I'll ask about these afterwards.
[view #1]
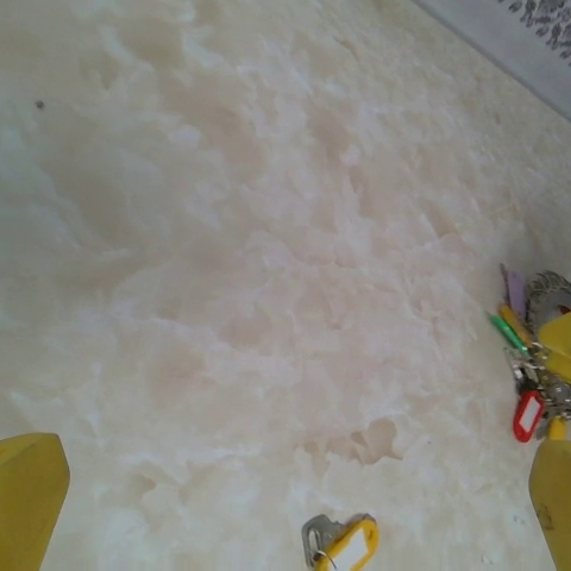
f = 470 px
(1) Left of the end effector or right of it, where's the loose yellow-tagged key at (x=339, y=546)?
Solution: Right
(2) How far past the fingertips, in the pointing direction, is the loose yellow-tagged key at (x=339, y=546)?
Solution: 98 mm
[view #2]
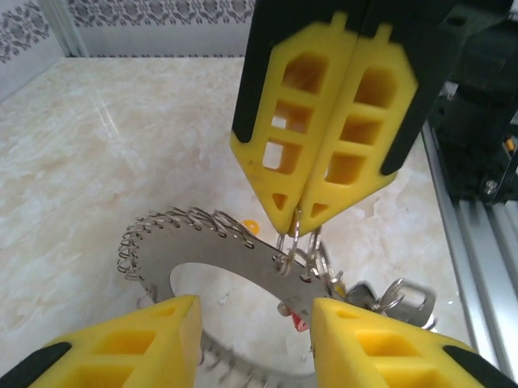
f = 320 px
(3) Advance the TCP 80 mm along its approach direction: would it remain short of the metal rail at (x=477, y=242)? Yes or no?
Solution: Yes
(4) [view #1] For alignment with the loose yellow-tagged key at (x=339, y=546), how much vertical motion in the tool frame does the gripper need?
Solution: 166 mm down
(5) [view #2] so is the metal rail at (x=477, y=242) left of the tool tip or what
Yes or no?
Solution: No
